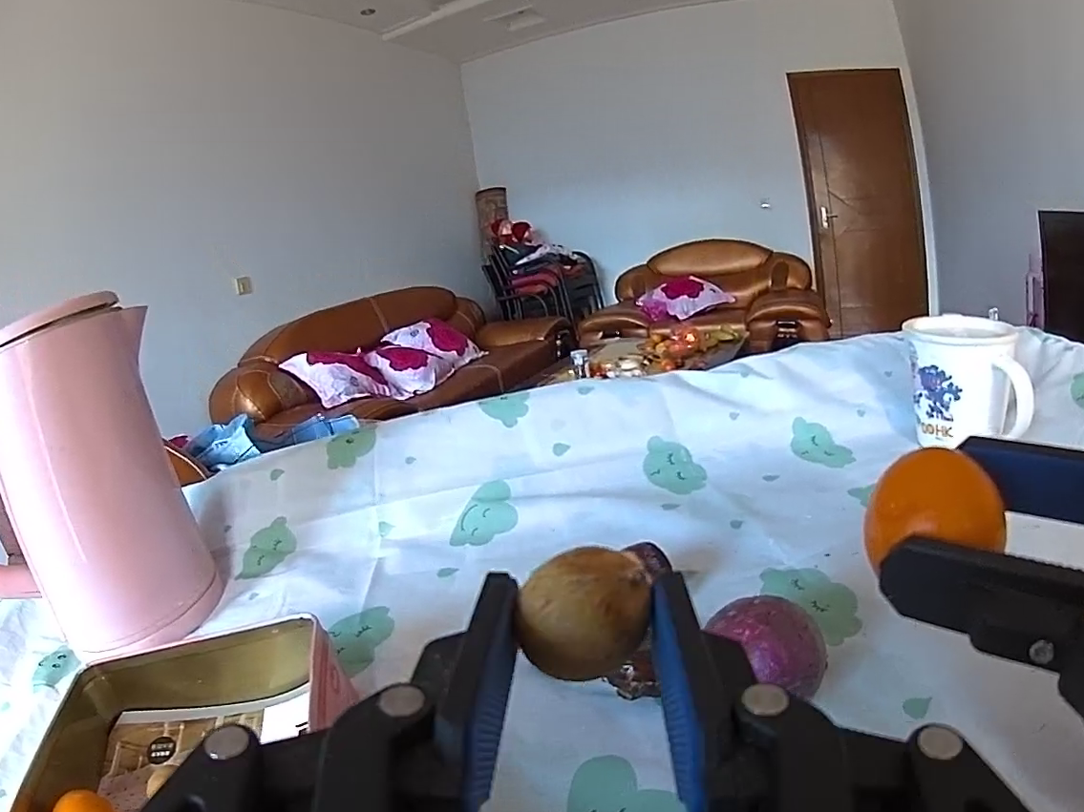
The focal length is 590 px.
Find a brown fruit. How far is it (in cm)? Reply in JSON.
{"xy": [581, 614], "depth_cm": 10.3}
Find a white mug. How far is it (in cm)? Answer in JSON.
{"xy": [968, 369], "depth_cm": 35.4}
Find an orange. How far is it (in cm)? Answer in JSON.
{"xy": [936, 494], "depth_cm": 10.6}
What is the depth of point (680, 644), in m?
0.092
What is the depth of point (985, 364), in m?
0.346
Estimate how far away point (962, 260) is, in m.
3.160
